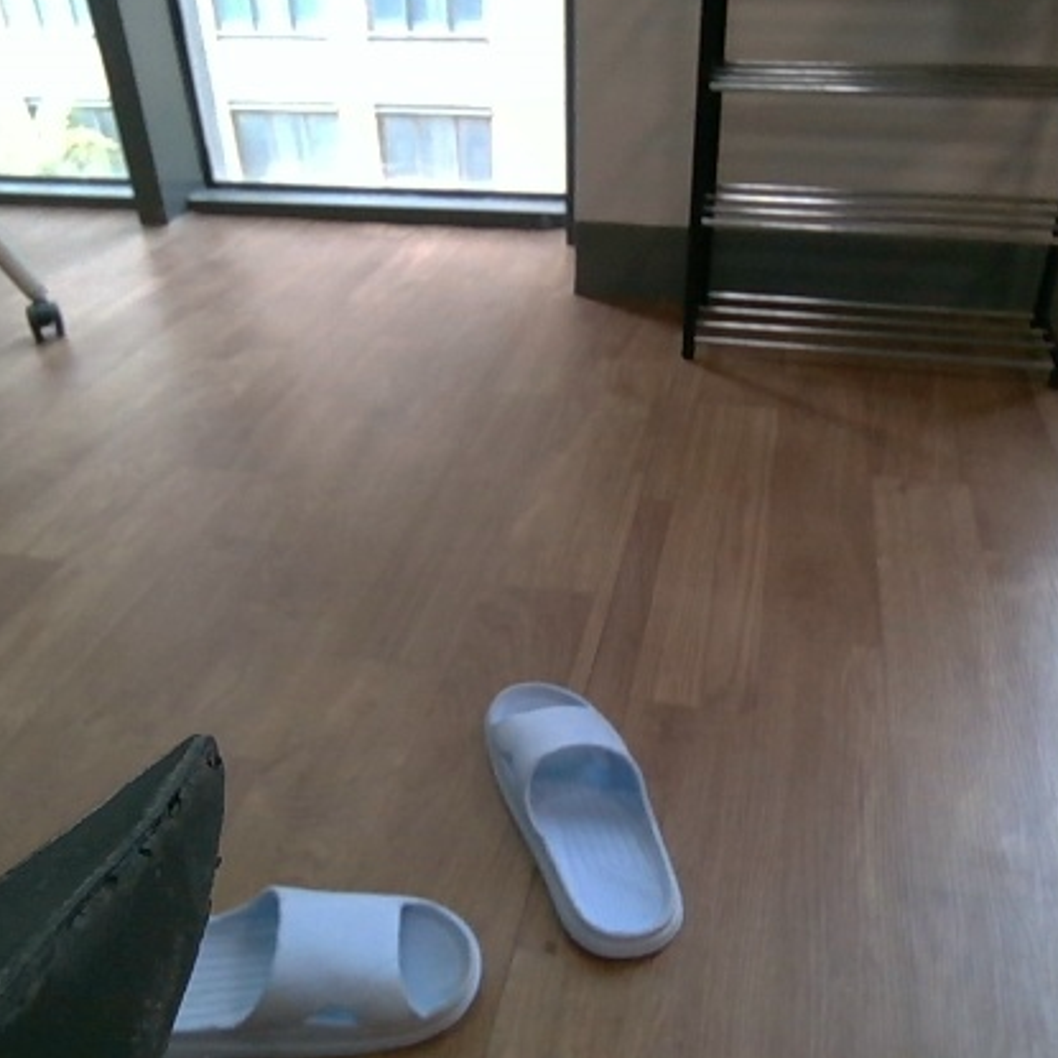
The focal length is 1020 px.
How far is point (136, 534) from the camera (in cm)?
104.9
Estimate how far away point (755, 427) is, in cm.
126.4
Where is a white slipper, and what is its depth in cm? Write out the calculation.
Position in the image: (569, 778)
Endpoints: (528, 844), (644, 790)
Apparent size = √((644 - 528)² + (844 - 790)²) = 128 px
True size ≈ 9.2 cm
Depth = focal length · true size / apparent size = 1020 · 9.2 / 128 = 73.3 cm
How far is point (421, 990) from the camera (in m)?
0.600
